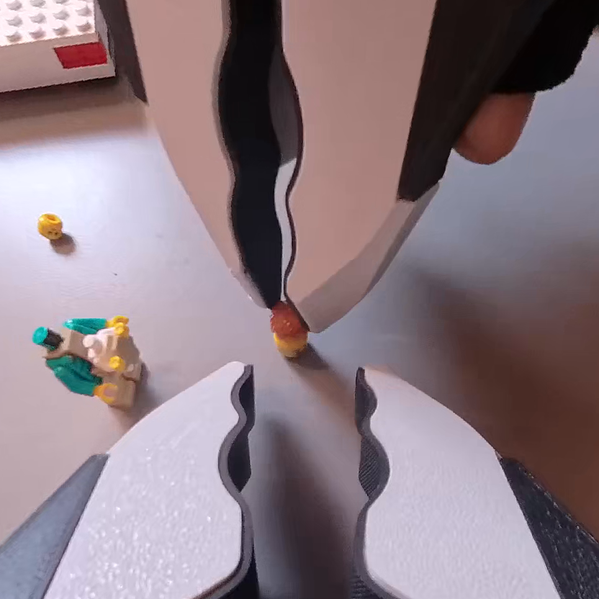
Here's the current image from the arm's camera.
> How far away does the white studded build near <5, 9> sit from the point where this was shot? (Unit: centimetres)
~20.6 centimetres.
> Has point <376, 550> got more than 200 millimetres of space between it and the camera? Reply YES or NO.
NO.
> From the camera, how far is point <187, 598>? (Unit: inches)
~2.4 inches.
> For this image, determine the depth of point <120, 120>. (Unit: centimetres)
~21.0 centimetres.
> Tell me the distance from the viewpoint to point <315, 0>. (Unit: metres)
~0.089 metres.
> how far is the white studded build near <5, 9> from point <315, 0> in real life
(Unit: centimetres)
~16.7 centimetres.
